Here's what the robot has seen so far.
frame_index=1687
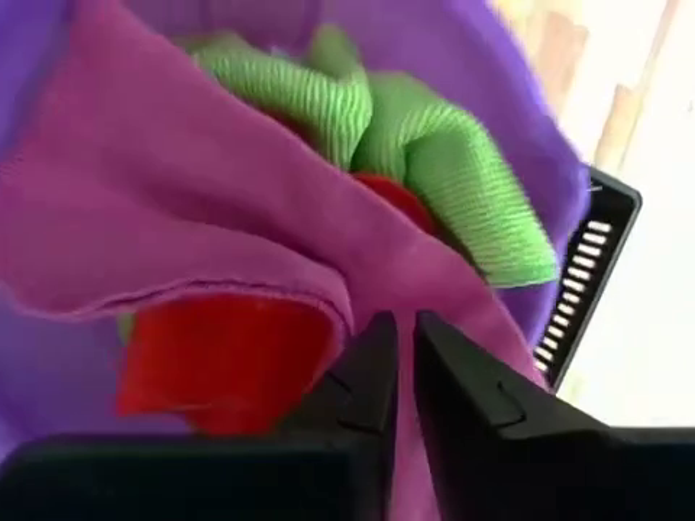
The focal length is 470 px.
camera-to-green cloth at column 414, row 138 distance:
13 centimeters
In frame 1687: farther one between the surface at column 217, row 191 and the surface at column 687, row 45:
The surface at column 687, row 45
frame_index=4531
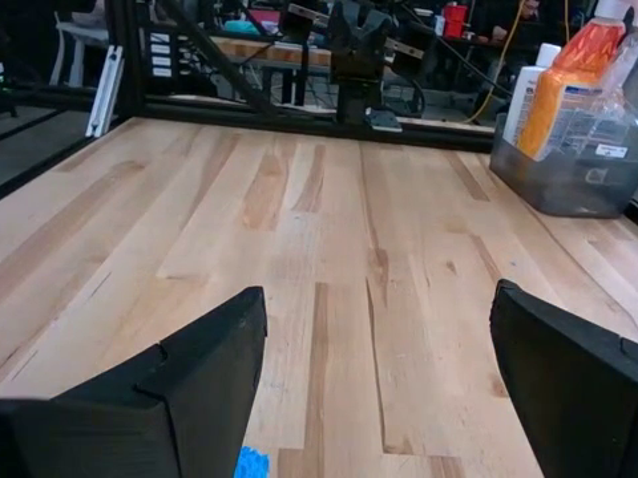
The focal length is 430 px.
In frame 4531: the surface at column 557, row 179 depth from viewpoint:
53 centimeters
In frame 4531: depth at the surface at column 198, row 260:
38 centimeters
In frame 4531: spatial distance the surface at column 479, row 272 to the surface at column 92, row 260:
34 centimeters
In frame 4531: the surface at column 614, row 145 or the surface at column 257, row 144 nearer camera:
The surface at column 614, row 145
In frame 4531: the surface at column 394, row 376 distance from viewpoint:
28 centimeters
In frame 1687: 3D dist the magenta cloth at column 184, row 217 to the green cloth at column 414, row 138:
7 centimeters
